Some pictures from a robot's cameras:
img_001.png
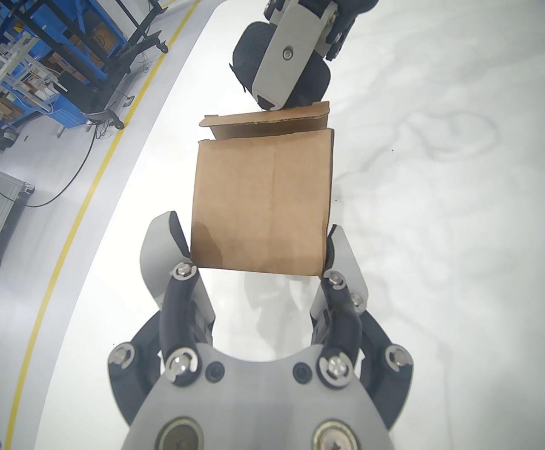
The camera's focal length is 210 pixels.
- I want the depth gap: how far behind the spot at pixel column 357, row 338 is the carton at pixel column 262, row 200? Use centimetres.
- 4.5 centimeters.
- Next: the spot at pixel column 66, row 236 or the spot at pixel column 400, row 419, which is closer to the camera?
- The spot at pixel column 400, row 419.
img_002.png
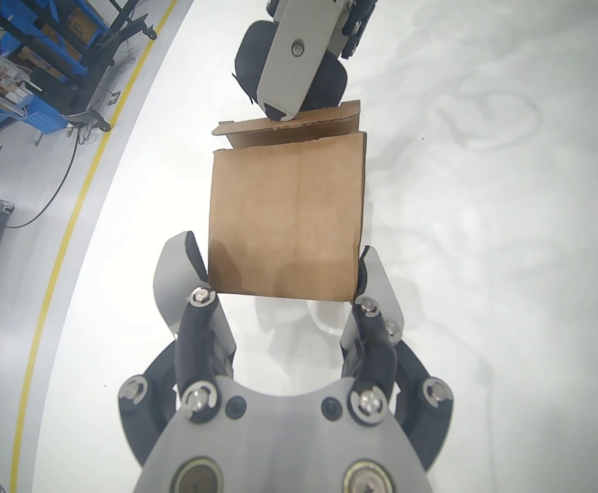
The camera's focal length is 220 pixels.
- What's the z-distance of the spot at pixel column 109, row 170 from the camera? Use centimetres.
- 142.6 centimeters.
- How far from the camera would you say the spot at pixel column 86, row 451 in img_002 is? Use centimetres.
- 19.9 centimeters.
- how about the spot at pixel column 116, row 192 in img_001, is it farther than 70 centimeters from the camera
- Yes.
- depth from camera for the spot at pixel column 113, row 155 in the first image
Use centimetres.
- 160.4 centimeters.
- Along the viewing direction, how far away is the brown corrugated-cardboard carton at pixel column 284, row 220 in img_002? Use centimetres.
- 11.3 centimeters.
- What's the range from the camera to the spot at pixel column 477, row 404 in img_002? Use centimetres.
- 12.9 centimeters.
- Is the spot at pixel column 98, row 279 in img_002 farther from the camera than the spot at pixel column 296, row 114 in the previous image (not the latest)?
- Yes.
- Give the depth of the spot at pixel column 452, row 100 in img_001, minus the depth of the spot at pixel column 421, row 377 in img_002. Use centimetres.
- 12.4 centimeters.
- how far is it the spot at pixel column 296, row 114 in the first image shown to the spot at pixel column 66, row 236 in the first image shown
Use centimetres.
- 202.7 centimeters.
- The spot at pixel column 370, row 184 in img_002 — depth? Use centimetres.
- 18.9 centimeters.
